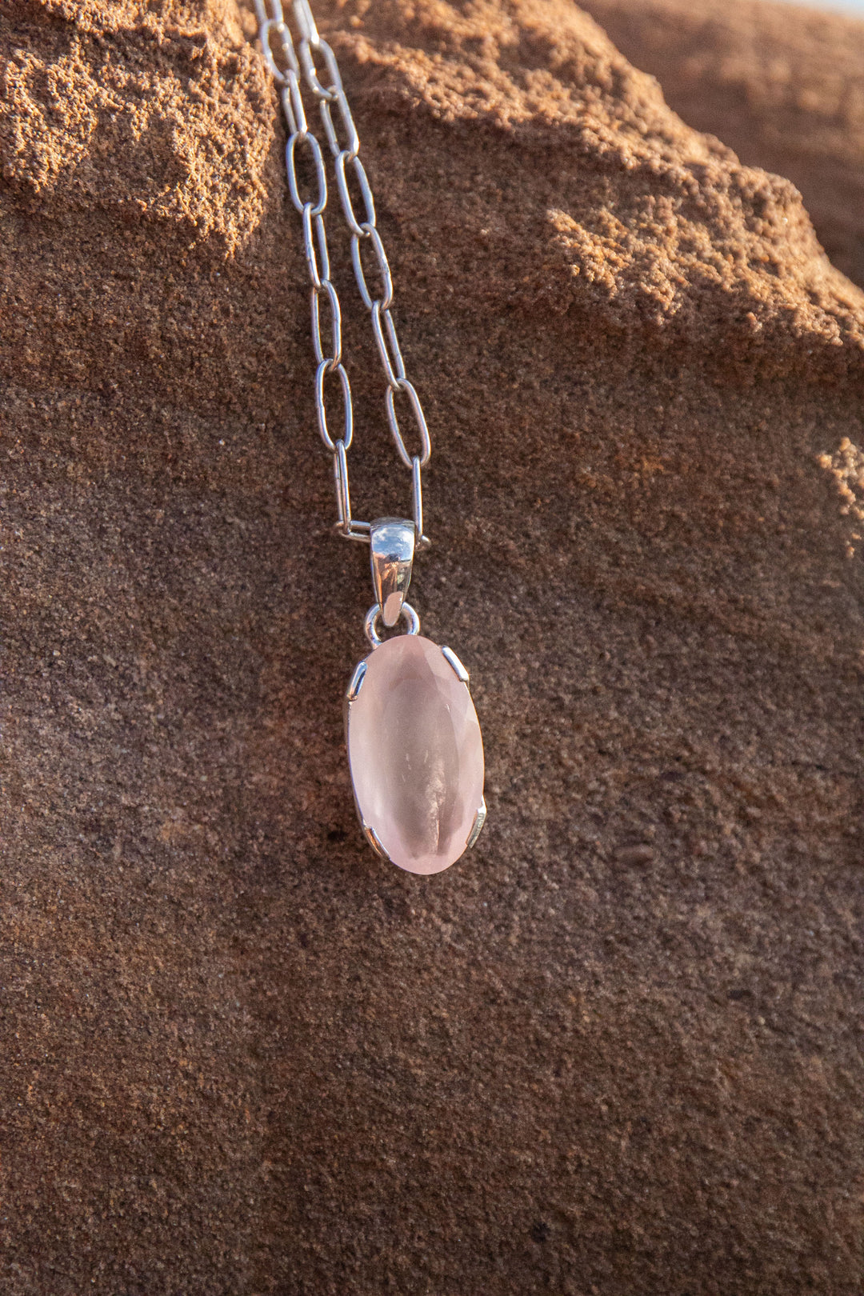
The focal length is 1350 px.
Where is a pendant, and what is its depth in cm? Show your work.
Pixel: (411, 727)
Edge pixels: (385, 518), (429, 873)
Apparent size = √((429 − 385)² + (873 − 518)²) = 358 px
Real size ≈ 3.2 cm
Depth = focal length × real size ÷ apparent size = 1350 × 3.2 ÷ 358 = 12.1 cm
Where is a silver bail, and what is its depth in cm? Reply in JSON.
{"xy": [391, 564], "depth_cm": 12.1}
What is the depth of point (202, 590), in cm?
12.3
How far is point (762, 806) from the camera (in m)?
0.13
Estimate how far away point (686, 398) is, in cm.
12.8
